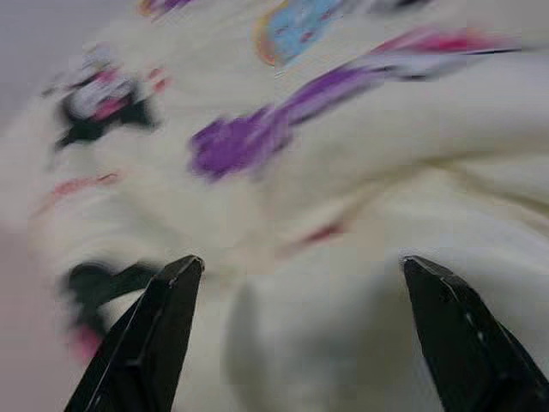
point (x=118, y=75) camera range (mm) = 631
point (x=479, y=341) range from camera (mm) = 74
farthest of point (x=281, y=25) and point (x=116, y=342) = point (x=281, y=25)
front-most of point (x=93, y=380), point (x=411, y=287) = point (x=93, y=380)
